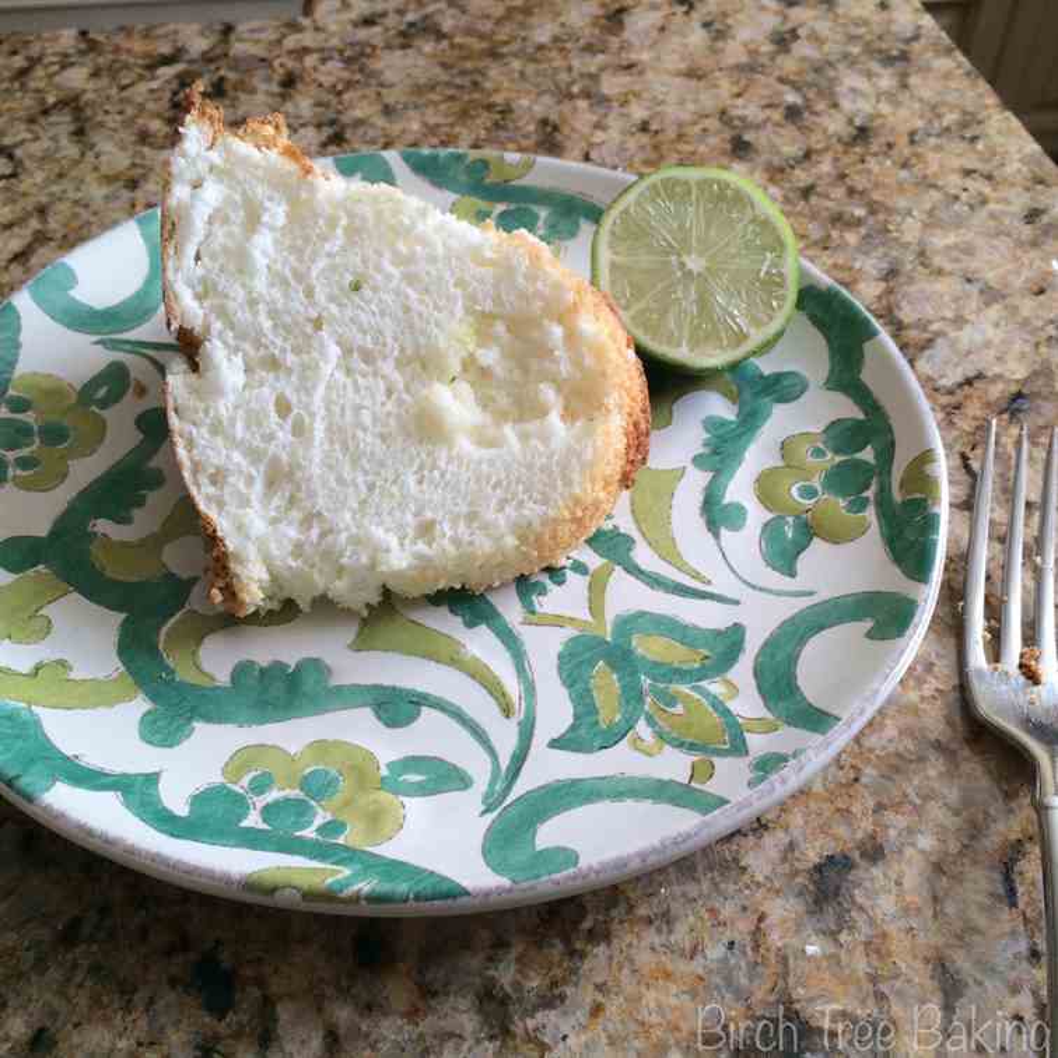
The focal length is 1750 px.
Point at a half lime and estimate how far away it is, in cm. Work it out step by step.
Position in the image: (697, 266)
Opposite edges: (619, 195), (777, 339)
Apparent span = √((777 - 619)² + (339 - 195)²) = 214 px
Physical span ≈ 4.8 cm
Depth = focal length × physical span / apparent span = 1750 × 4.8 / 214 = 39.3 cm
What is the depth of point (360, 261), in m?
0.371
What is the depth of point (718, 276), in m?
0.393
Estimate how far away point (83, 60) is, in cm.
51.9
